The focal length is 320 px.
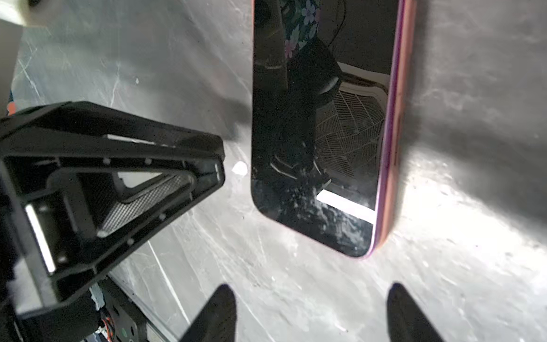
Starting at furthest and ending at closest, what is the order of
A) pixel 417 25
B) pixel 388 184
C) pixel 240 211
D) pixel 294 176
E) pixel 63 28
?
pixel 63 28, pixel 240 211, pixel 294 176, pixel 388 184, pixel 417 25

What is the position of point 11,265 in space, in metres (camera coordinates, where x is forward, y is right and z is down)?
(0.135, -0.096, 0.031)

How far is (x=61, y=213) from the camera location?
13.9cm

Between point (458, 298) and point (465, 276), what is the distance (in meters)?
0.01

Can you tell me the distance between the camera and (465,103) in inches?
4.18

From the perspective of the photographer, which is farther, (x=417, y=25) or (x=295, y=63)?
(x=295, y=63)

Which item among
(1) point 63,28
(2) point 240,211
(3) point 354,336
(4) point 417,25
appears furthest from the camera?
(1) point 63,28

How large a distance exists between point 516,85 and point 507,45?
1.3 centimetres

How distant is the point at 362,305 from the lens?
0.556ft

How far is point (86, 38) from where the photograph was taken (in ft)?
0.96

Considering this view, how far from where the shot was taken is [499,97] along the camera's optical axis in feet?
0.32

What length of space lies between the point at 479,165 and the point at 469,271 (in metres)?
0.04

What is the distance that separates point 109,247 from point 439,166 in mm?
140

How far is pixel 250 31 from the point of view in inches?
6.37

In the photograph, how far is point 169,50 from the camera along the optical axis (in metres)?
0.21

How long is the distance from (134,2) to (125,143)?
0.14 metres

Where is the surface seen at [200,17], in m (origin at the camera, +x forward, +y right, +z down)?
(0.185, -0.044, -0.088)

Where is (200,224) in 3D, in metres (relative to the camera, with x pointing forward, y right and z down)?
(0.252, -0.053, 0.035)

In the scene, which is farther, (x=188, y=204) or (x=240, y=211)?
(x=240, y=211)

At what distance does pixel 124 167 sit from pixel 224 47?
83 mm

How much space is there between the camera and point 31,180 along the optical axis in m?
0.13

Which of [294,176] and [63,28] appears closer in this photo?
[294,176]

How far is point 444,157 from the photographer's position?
118 millimetres
